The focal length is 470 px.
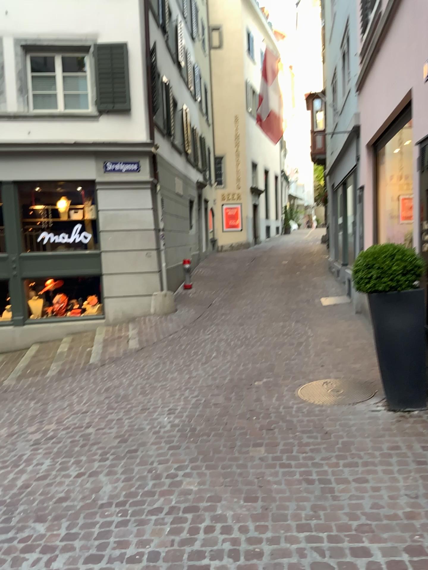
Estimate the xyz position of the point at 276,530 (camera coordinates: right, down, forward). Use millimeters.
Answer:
(317, 1257, 2369)

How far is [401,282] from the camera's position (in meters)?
3.68

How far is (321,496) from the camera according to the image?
2.63 meters

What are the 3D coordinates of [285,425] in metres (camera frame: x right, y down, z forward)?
(0.56, 1.14, 3.68)

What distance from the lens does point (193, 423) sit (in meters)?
3.92

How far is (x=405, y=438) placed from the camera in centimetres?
325

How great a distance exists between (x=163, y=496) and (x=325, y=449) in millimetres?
1137

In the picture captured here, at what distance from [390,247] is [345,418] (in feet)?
4.74

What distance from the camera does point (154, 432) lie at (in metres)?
3.83

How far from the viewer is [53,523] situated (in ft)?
8.71

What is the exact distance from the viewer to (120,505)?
2.76 meters

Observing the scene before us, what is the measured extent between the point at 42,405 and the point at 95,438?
141cm

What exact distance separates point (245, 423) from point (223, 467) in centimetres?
75

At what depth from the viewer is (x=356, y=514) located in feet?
8.00

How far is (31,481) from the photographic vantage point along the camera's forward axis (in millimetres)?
3219

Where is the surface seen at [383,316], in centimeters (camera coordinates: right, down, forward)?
(136, 30, 379)
